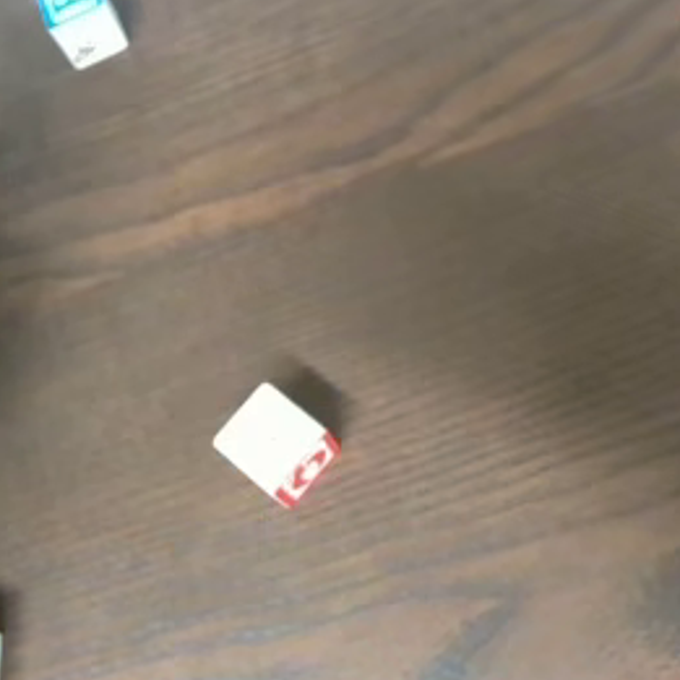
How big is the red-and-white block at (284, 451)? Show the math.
Actual span ≈ 3.8 cm
Edge pixels: (237, 410), (316, 478)
Apparent span = √((316 − 237)² + (478 − 410)²) = 104 px
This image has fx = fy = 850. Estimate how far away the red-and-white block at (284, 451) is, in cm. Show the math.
Depth = focal length × actual span ÷ apparent span = 850 × 3.8 ÷ 104 = 31.1 cm
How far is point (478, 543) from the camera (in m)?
0.30
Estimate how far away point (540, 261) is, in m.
0.34
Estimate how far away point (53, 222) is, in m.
0.39
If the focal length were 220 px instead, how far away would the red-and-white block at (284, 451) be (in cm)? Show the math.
Depth = focal length × actual span ÷ apparent span = 220 × 3.8 ÷ 104 = 8.0 cm
